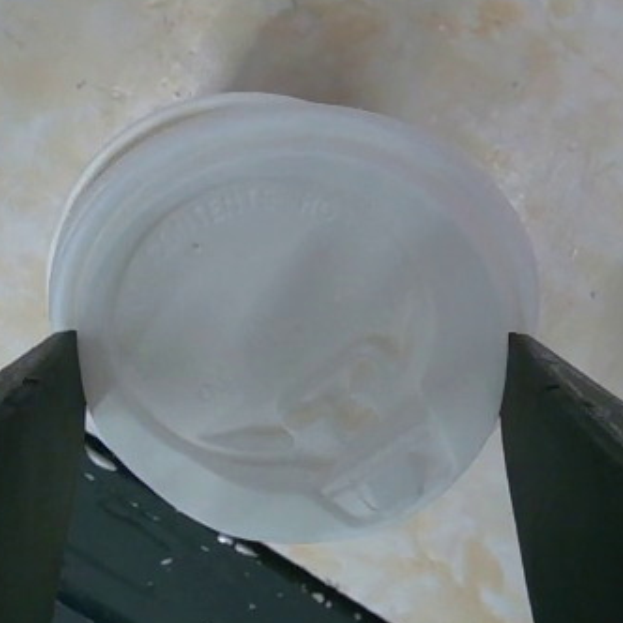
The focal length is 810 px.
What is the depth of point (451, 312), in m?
0.14
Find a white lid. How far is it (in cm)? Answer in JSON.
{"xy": [293, 282], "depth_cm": 14.2}
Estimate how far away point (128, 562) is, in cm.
32.2
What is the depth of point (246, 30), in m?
0.27
